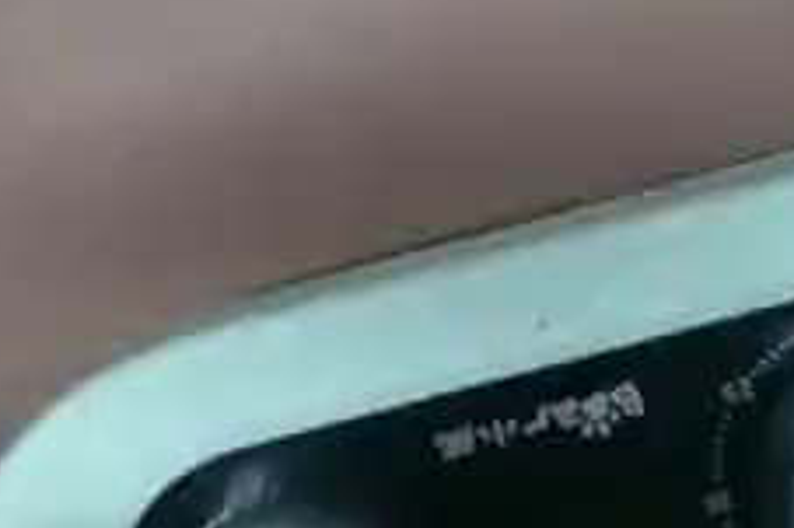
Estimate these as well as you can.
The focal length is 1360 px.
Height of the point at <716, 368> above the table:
5.6 centimeters
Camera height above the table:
24.1 centimeters
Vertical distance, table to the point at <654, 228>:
5.5 centimeters
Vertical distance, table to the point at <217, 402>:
5.4 centimeters
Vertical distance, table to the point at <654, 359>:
5.6 centimeters
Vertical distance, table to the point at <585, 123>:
0.0 centimeters
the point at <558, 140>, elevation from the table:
0.0 centimeters
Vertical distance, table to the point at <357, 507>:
5.6 centimeters
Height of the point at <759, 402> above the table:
5.6 centimeters
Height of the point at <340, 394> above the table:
5.4 centimeters
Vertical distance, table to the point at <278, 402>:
5.4 centimeters
